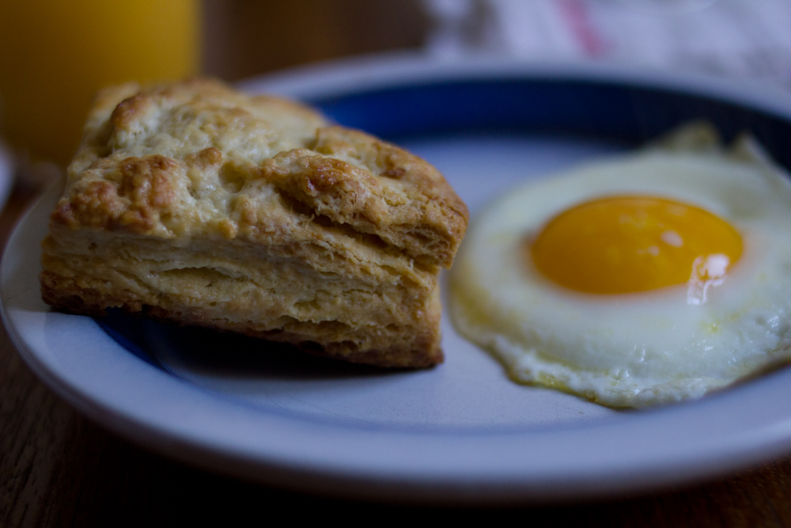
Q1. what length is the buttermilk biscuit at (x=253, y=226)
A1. 2.6 inches

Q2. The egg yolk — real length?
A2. 1.7 inches

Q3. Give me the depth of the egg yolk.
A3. 7.5 inches

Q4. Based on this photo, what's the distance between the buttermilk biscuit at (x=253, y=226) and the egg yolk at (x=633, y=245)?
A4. 3.0 inches

